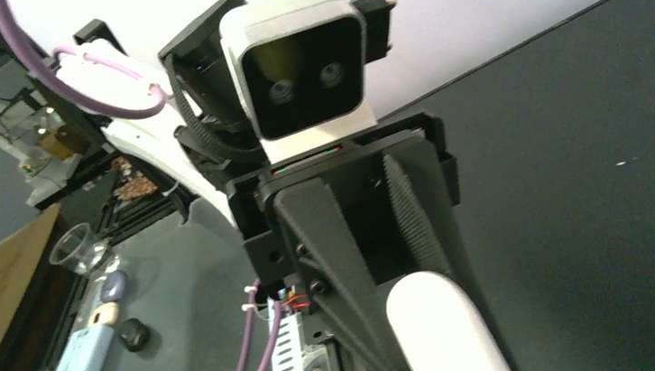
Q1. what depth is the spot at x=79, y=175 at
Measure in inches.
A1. 46 in

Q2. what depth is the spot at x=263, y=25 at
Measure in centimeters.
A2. 11 cm

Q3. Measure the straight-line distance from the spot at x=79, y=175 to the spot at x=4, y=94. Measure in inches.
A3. 20 in

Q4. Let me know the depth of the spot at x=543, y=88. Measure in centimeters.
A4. 54 cm

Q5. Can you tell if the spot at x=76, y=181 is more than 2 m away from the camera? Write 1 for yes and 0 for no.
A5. 0

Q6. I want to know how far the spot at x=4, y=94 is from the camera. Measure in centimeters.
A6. 69 cm

